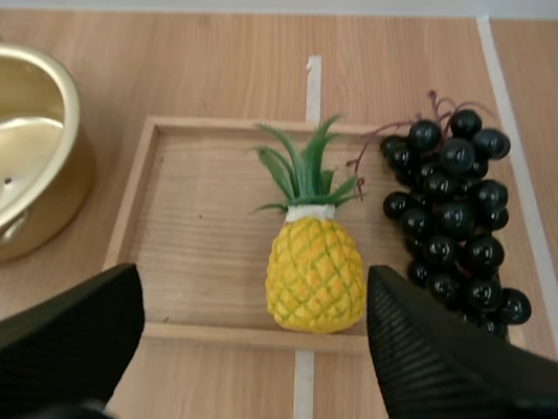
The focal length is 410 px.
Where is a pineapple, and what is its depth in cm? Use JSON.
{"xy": [314, 284], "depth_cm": 21.2}
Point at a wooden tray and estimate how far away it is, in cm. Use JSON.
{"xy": [198, 246], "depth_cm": 28.2}
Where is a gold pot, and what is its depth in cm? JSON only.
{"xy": [28, 163], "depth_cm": 31.9}
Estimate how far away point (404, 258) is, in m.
0.276
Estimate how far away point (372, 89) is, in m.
0.357
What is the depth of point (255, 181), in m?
0.305
